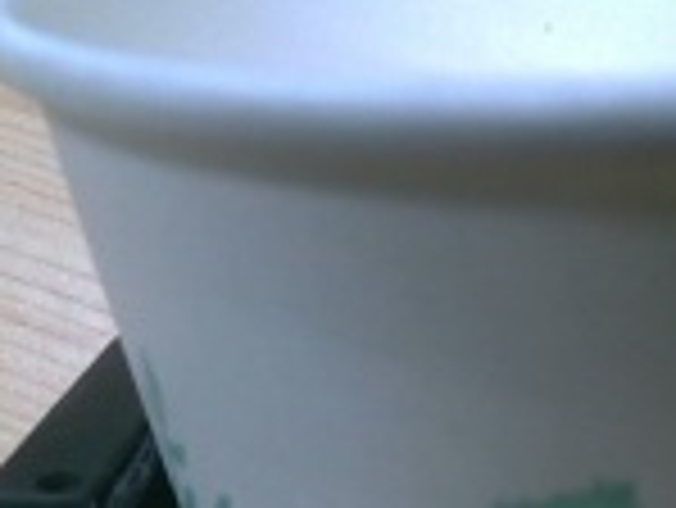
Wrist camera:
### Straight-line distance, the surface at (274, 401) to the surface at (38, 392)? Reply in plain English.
Looks like 4.2 in.

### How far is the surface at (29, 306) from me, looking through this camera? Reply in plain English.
Somewhere near 6.3 in.

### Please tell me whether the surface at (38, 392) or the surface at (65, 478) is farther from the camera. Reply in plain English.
The surface at (38, 392) is farther.

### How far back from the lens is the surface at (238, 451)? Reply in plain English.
The surface at (238, 451) sits about 2.2 in away.

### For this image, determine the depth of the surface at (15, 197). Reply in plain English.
It's about 7.0 in away.

